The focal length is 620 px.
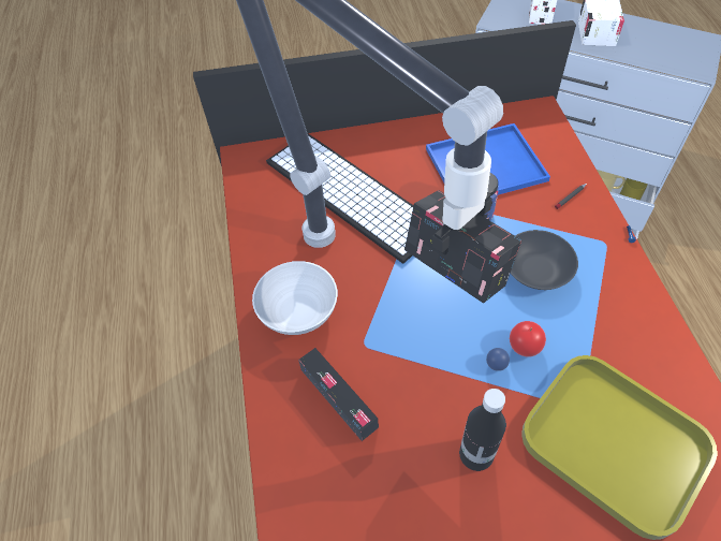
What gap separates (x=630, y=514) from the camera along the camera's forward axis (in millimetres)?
978

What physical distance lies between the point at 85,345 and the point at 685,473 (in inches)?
74.30

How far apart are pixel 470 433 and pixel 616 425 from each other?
0.312 meters

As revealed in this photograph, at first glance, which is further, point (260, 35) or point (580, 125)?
point (580, 125)

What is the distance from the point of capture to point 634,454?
1034 mm

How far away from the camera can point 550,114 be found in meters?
1.546

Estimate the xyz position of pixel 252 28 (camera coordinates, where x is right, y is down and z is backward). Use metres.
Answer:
(-0.167, -0.378, -0.979)

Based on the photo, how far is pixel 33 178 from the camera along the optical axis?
2649mm

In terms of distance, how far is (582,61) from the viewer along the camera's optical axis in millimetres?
1865

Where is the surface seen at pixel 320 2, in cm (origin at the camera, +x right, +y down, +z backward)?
(-5.2, -35.4, -82.2)

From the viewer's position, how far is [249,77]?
1.379 metres

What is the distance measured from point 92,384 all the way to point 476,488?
4.953 ft

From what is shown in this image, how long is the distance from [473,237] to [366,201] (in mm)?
515

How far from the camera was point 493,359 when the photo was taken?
43.85 inches

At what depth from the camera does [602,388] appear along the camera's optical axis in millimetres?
1107

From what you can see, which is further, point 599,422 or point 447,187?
point 599,422

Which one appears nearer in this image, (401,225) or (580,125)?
(401,225)
